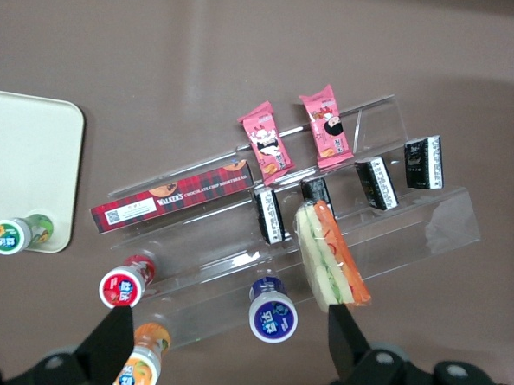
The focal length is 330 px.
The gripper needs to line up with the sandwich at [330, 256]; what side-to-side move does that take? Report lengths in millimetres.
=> Roughly 99 mm right for the sandwich at [330, 256].
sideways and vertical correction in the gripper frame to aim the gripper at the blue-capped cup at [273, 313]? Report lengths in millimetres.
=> In the tool frame, pointing the fingers straight at the blue-capped cup at [273, 313] calls for a shift of 29 mm right and 110 mm down.
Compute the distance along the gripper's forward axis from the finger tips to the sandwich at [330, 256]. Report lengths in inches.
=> 9.3 in.
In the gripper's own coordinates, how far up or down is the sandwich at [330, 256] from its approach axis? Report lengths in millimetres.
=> The gripper's vertical error to the sandwich at [330, 256], expressed in its own frame, is 52 mm down.
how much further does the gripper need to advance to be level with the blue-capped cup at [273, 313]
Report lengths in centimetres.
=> 20.9 cm forward.
